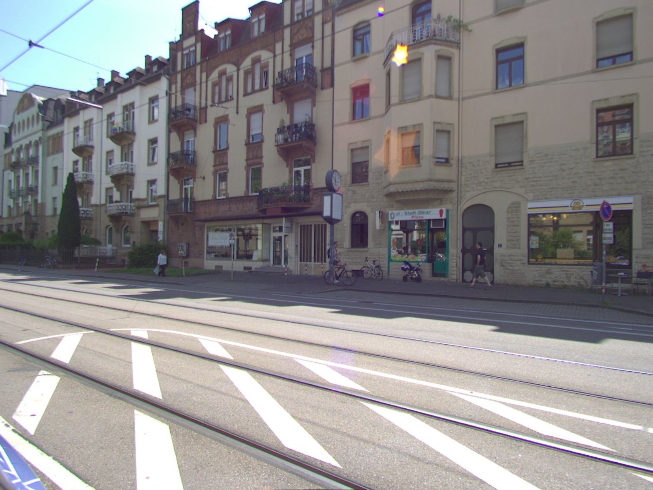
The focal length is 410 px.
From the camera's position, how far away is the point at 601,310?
12320mm

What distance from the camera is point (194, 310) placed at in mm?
10353

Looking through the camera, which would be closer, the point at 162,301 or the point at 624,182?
the point at 162,301

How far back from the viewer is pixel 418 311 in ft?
38.9

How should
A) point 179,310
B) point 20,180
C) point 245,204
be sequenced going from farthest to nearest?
point 20,180 → point 245,204 → point 179,310

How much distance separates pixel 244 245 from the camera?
39596 millimetres

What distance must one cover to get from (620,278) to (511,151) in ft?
21.5

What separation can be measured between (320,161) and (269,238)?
6394 millimetres

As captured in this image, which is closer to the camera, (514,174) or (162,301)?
(162,301)

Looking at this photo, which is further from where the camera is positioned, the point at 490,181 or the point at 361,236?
the point at 361,236

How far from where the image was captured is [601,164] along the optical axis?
16061 mm

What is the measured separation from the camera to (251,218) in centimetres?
2597

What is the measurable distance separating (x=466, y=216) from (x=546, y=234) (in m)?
5.83

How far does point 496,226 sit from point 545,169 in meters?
2.95

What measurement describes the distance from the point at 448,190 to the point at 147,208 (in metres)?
25.7

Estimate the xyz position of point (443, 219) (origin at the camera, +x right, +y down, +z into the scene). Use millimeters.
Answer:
(5574, -1189, 19444)

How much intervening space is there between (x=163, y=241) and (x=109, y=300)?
21.7 metres

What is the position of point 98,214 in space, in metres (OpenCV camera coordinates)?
(-22.55, -2.98, 39.97)

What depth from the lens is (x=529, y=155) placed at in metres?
17.6

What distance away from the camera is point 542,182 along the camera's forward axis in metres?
17.2

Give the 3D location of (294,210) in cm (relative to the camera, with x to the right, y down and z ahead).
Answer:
(-197, -205, 2515)

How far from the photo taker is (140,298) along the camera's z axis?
13359 millimetres

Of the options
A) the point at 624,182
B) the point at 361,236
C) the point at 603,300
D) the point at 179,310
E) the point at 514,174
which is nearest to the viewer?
the point at 179,310
